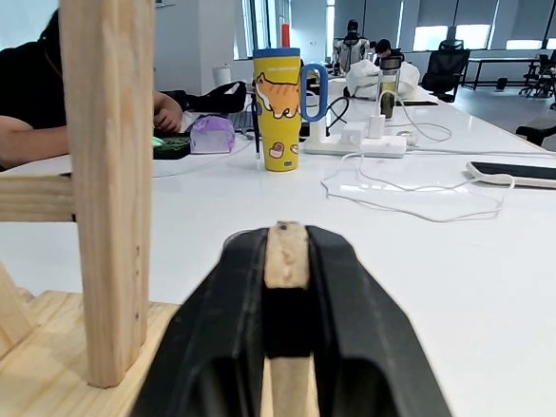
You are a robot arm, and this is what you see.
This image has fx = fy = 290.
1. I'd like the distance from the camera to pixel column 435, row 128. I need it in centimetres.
about 72.9 centimetres
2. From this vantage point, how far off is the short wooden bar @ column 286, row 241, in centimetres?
about 8.3 centimetres
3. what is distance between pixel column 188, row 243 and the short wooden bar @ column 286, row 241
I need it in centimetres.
about 24.7 centimetres
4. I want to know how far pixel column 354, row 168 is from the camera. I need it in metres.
about 0.497 metres
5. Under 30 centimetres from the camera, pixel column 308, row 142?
no
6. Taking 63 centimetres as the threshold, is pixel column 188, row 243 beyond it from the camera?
no
